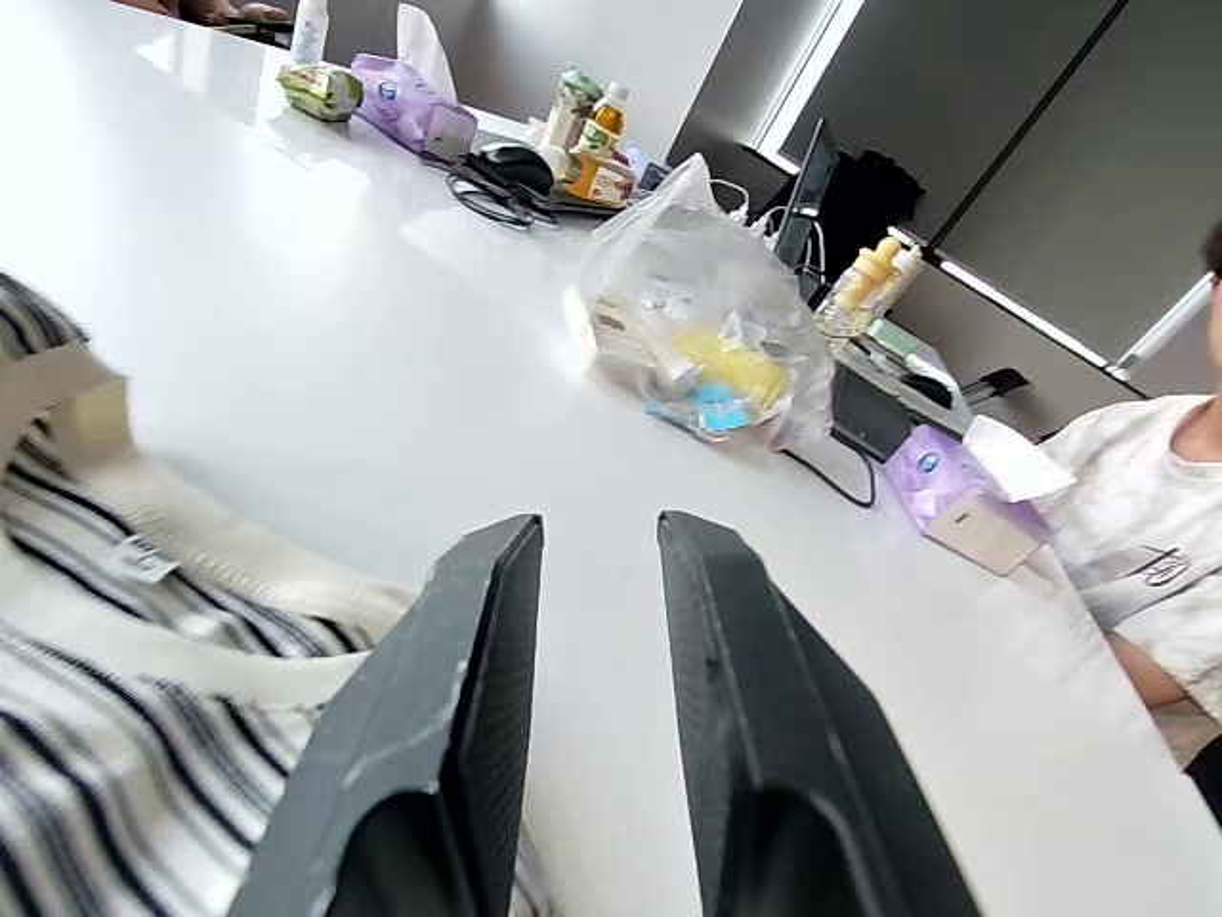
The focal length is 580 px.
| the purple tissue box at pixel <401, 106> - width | 7.4 centimetres |
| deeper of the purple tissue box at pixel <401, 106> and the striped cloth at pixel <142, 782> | the purple tissue box |
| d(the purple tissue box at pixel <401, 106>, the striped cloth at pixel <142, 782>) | 74.4 centimetres |
